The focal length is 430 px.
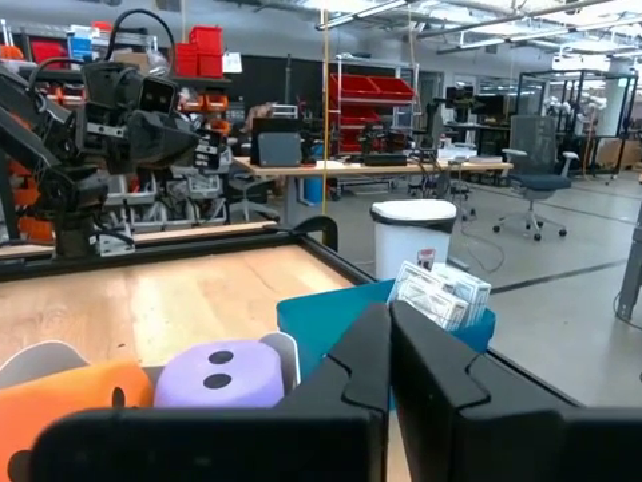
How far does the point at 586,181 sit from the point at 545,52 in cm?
179.5

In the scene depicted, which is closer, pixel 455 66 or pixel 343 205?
pixel 343 205

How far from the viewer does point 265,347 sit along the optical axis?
31.5 centimetres

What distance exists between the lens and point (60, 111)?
0.639 meters

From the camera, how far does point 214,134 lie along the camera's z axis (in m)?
0.613

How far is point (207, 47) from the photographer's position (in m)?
2.300

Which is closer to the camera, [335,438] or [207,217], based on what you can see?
[335,438]

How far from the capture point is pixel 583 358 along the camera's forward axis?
1.963 metres

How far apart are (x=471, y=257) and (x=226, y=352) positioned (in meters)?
3.233

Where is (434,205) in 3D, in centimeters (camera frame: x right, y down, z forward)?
(62.6, -19.5, 236.5)

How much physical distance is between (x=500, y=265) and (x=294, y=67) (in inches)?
129.64

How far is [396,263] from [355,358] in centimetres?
220.9

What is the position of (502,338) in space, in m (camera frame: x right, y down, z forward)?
(0.925, 0.494, 2.155)

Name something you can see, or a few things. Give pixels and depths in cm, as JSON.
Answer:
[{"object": "orange die", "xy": [47, 410], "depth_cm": 22.6}, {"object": "purple die", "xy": [224, 375], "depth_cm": 28.0}]

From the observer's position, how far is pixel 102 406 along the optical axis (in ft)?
0.767

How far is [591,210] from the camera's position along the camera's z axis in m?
4.737

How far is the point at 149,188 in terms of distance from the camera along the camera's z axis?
2.363m

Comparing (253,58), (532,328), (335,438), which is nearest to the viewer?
(335,438)
